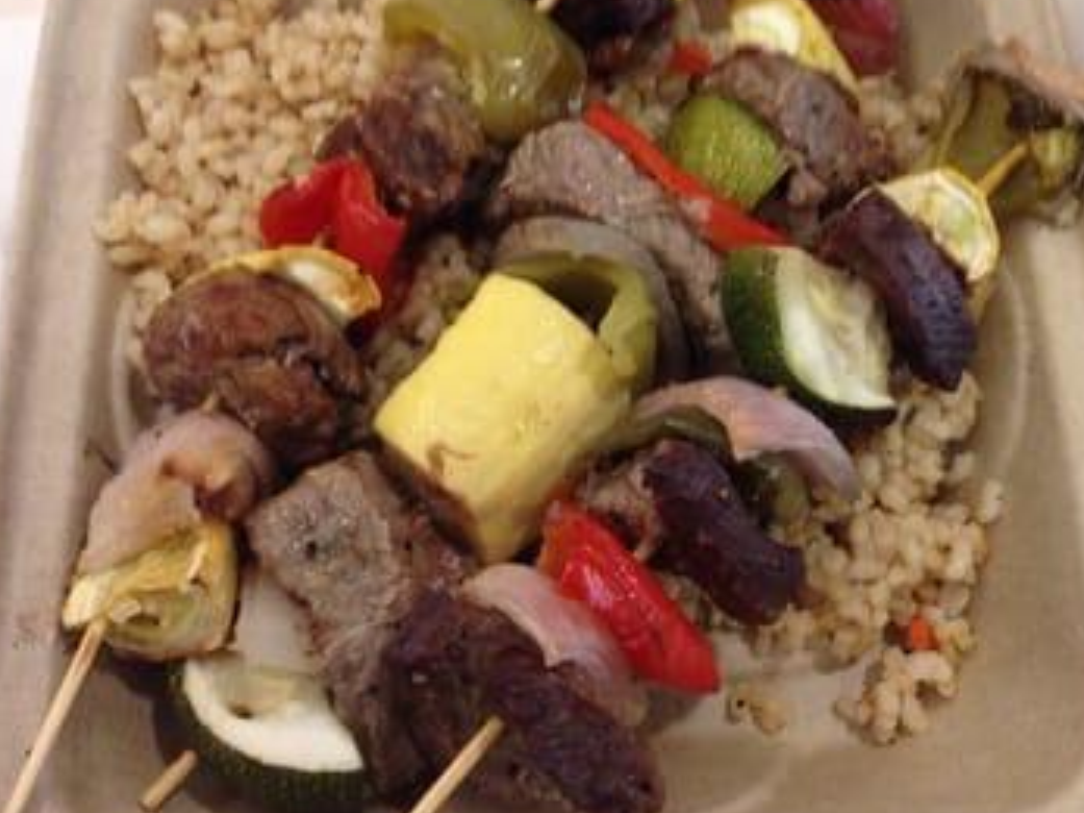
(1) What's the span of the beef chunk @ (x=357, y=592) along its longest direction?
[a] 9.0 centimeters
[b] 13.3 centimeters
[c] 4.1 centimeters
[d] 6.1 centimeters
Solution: [d]
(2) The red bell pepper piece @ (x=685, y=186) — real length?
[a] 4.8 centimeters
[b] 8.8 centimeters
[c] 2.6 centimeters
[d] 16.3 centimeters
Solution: [a]
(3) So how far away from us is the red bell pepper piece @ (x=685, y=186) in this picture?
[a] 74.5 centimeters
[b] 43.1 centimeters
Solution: [b]
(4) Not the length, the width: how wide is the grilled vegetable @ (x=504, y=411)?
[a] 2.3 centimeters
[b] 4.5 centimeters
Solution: [b]
